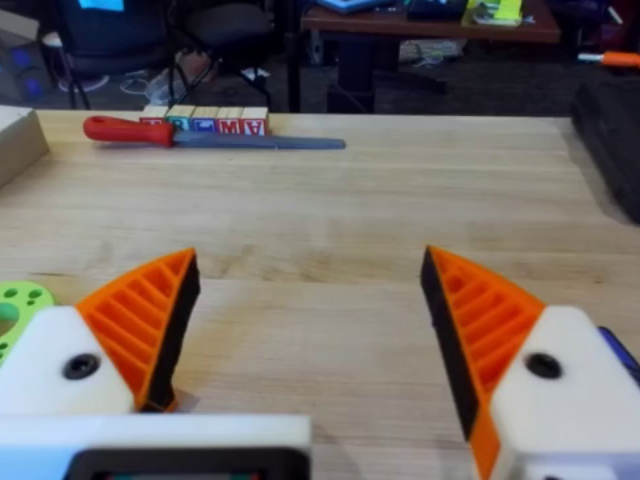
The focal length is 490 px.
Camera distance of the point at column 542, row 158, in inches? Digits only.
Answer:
22.3
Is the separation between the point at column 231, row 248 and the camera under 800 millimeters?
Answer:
Yes.
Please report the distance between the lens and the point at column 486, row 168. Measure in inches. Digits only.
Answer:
21.5
